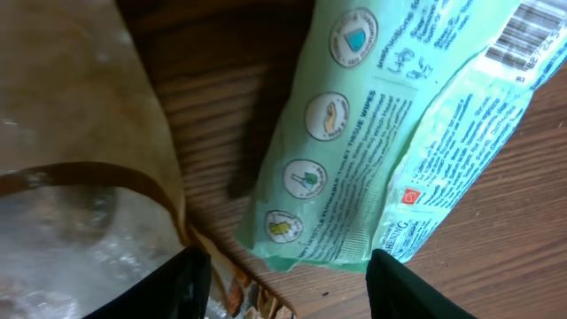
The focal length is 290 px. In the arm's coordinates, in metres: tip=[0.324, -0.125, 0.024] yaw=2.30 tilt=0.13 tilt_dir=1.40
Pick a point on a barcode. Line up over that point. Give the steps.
Barcode: at (538, 17)
Spot straight below the gripper: (280, 249)
Offset right in the image ≈ 0.063 m
Offset up in the image ≈ 0.072 m
Image right, in the arm's axes = (cos(yaw), sin(yaw)) = (cos(2.30), sin(2.30)) = (-0.666, 0.746)
Image up, in the arm's axes = (-sin(yaw), cos(yaw)) = (-0.746, -0.666)
Move = offset right * image right + offset up * image up = 0.063 * (-0.666, 0.746) + 0.072 * (-0.746, -0.666) = (-0.096, -0.001) m
Goal = tip + move = (0.324, -0.125) + (-0.096, -0.001) = (0.228, -0.126) m
Distance to move = sqrt((-0.096)^2 + (-0.001)^2) = 0.096 m
Lined up before the move (within 0.02 m)? 0.096 >= 0.02, so no
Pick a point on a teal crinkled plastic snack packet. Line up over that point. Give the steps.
Teal crinkled plastic snack packet: at (422, 71)
Spot straight below the gripper: (280, 249)
Offset right in the image ≈ 0.036 m
Offset up in the image ≈ 0.060 m
Image right, in the arm's axes = (cos(yaw), sin(yaw)) = (cos(2.30), sin(2.30)) = (-0.666, 0.746)
Image up, in the arm's axes = (-sin(yaw), cos(yaw)) = (-0.746, -0.666)
Move = offset right * image right + offset up * image up = 0.036 * (-0.666, 0.746) + 0.060 * (-0.746, -0.666) = (-0.069, -0.013) m
Goal = tip + move = (0.324, -0.125) + (-0.069, -0.013) = (0.255, -0.138) m
Distance to move = sqrt((-0.069)^2 + (-0.013)^2) = 0.070 m
Lined up before the move (within 0.02 m)? 0.070 >= 0.02, so no
